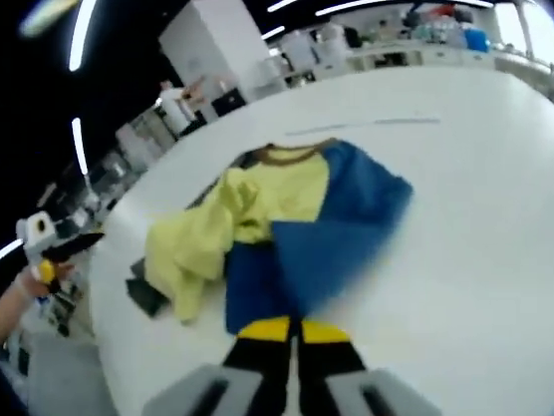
[request] Please give distance of the spot at (453, 317) from the garment near (302, 211). Give it in centimetres. Reply in plain English.
[reply] Straight-line distance, the spot at (453, 317) to the garment near (302, 211): 15.8 cm.
[request] Find the distance between the spot at (453, 317) and the camera. Give it in centimetres. Use a full sentence.
[reply] The camera is separated from the spot at (453, 317) by 8.2 cm.
[request] How much is the distance from the spot at (160, 331) to the spot at (264, 47)? Give it in centimetres. Use a full sentence.
[reply] The vector from the spot at (160, 331) to the spot at (264, 47) has a length of 356.5 cm.
